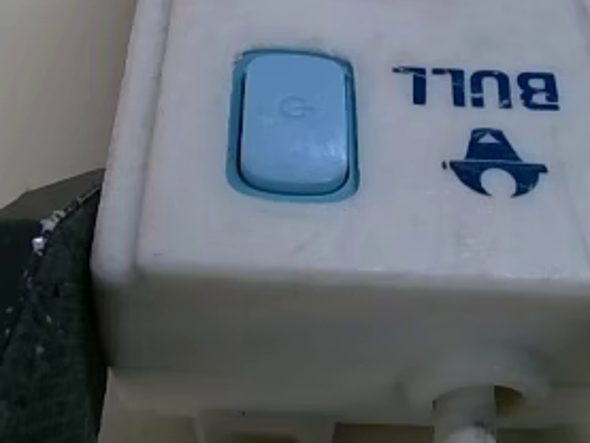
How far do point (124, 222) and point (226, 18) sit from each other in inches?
1.13

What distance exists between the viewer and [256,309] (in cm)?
8.0

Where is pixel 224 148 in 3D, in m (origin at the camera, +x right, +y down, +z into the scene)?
(-0.007, -0.007, 0.083)

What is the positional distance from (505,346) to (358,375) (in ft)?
0.050

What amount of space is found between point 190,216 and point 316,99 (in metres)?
0.019

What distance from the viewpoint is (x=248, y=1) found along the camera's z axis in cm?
9.6

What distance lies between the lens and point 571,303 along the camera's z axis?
80 mm

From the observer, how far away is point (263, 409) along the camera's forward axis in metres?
0.092

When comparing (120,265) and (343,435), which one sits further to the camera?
(343,435)

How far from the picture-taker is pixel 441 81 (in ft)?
0.300

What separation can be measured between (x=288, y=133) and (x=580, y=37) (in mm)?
38

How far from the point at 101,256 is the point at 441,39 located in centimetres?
4.6

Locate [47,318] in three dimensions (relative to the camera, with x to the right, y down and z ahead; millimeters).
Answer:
(-21, 8, 71)

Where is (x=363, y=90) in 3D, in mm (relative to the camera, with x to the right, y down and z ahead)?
(7, -14, 90)

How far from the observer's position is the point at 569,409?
0.095m

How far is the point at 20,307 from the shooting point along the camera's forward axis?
2.61 inches

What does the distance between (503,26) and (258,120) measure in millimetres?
33

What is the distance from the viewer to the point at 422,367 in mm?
87

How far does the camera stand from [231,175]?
0.082m
